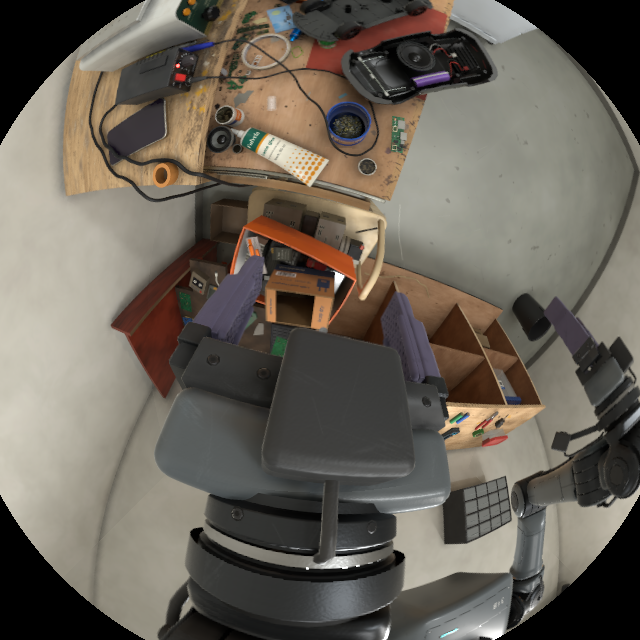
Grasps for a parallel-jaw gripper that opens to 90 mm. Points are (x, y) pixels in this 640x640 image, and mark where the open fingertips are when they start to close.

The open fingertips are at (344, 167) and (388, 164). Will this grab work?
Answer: Yes

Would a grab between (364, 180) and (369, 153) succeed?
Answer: Yes

